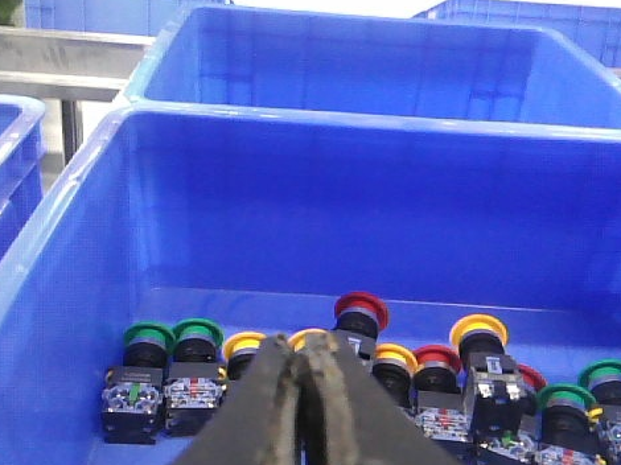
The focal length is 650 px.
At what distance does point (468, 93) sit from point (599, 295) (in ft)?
1.040

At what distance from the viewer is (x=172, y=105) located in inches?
18.02

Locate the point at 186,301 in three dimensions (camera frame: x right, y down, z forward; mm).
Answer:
(-99, 56, 519)

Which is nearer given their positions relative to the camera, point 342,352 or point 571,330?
point 342,352

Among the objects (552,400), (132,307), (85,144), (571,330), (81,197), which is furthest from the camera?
(571,330)

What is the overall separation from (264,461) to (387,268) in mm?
450

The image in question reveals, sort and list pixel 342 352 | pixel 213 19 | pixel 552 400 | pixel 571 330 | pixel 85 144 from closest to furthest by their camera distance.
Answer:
1. pixel 342 352
2. pixel 85 144
3. pixel 552 400
4. pixel 571 330
5. pixel 213 19

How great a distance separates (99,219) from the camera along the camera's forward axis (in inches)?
15.58

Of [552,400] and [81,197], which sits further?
[552,400]

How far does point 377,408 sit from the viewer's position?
0.313ft

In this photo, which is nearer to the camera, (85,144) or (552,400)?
(85,144)

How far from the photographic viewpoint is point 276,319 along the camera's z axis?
0.513 metres

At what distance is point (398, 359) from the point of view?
0.449m

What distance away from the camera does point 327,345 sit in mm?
120

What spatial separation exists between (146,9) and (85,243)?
998 millimetres

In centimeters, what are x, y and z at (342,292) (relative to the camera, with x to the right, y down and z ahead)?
(2.7, 5.0, 53.7)

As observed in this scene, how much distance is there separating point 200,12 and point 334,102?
0.609 ft

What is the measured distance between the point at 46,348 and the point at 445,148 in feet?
0.972

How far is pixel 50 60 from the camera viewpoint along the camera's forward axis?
99.4 centimetres

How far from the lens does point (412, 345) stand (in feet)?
1.649

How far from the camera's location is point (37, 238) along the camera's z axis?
0.312 m

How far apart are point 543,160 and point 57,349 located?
0.352m

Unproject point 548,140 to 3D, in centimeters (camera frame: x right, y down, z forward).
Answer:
(17.1, -6.6, 47.0)
